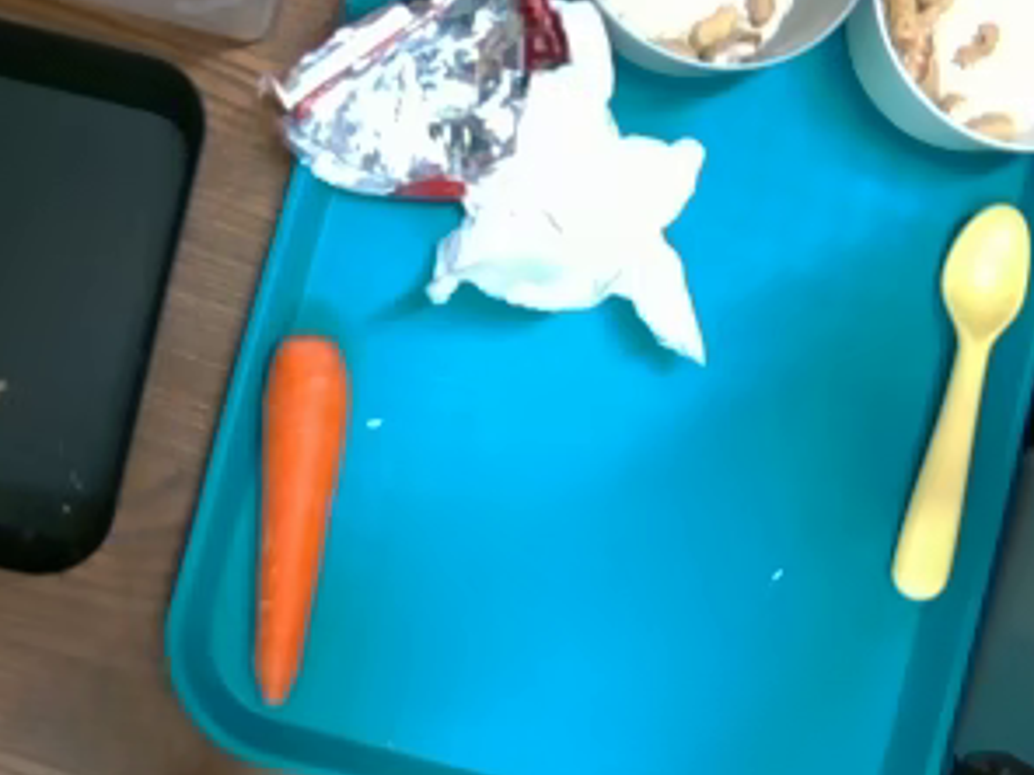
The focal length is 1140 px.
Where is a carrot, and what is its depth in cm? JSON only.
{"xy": [305, 392], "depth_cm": 40.8}
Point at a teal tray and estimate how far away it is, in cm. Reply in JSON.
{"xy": [630, 672], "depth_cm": 44.1}
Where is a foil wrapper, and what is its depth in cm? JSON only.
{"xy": [406, 96], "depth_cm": 41.3}
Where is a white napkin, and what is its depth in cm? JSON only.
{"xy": [553, 246], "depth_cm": 41.5}
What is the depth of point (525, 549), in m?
0.44
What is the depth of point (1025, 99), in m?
0.46
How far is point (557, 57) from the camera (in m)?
0.41
